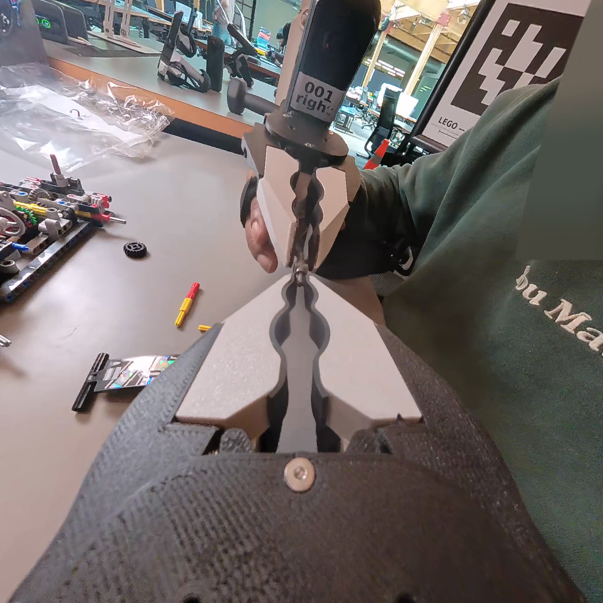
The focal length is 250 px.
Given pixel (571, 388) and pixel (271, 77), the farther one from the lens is pixel (271, 77).
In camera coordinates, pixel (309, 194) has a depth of 7.8 in.
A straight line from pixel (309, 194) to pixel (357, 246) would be 8.0 in long.
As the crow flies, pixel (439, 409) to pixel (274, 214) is 5.3 in.
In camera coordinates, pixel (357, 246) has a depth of 15.1 in.
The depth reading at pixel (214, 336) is 3.5 in.
